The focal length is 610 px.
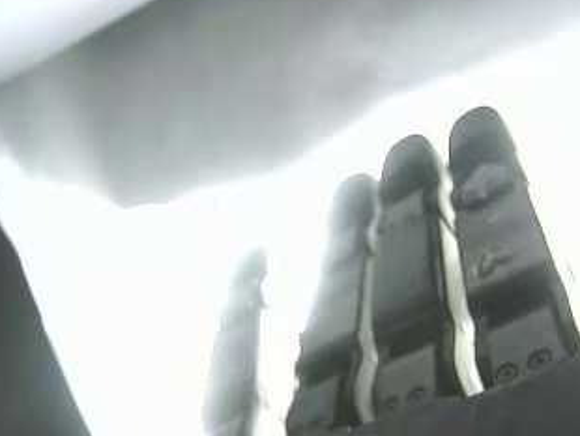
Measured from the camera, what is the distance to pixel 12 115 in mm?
542

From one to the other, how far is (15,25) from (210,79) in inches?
4.44

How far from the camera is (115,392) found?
574 millimetres

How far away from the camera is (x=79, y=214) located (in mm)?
539

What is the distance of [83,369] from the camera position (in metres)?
0.591

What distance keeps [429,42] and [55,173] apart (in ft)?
1.142

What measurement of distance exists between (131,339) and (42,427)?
0.551ft

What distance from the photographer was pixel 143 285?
0.522 metres

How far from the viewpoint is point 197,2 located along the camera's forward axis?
1.285ft

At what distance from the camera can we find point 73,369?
599 millimetres

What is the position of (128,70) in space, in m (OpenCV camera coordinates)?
(-0.110, -0.099, 0.448)

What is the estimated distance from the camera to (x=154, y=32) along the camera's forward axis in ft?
1.379

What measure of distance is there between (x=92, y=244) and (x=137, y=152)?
0.372 ft

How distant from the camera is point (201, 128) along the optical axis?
0.431 meters

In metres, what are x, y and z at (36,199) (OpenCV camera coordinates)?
(-0.225, -0.015, 0.564)

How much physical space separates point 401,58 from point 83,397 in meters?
0.459

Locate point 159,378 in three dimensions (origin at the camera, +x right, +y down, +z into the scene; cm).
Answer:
(-11.7, 14.4, 53.9)
